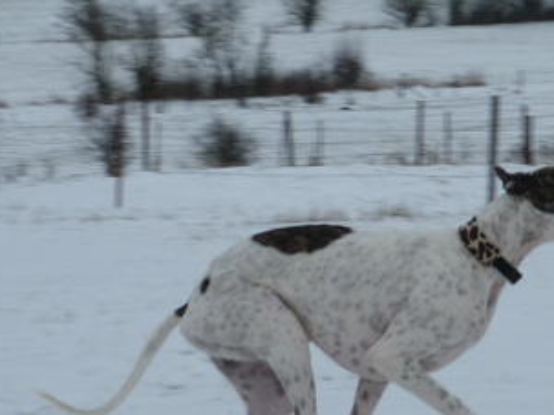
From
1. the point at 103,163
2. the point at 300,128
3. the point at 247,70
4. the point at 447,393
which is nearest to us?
the point at 447,393

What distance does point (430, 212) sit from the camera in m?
15.7

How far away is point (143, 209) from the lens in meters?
16.1

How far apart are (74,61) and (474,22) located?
1273cm

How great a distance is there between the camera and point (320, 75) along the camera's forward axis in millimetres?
31132

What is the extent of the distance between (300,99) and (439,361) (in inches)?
914

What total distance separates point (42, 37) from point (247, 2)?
759 centimetres

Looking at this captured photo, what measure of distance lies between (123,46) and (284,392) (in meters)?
27.5

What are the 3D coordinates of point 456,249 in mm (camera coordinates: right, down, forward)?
(750, 177, 6364)

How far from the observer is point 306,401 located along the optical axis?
6.30 m

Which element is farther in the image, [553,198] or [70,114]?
[70,114]

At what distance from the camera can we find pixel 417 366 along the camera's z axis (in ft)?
20.4

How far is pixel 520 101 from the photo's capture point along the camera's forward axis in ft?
93.4

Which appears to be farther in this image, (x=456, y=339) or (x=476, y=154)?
(x=476, y=154)

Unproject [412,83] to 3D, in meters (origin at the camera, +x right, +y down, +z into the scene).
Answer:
(2.78, -2.56, 31.25)

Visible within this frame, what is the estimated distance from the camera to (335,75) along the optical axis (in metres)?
31.2

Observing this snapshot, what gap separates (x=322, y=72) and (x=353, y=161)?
9883 millimetres

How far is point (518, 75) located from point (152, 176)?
16.5 metres

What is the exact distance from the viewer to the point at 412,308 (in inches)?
245

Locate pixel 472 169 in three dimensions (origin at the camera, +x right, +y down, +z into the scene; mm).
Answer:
(2427, -474, 18830)

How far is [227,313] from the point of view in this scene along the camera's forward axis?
6.34 meters

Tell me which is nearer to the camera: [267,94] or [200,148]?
[200,148]

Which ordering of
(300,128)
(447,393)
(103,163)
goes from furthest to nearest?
(300,128)
(103,163)
(447,393)
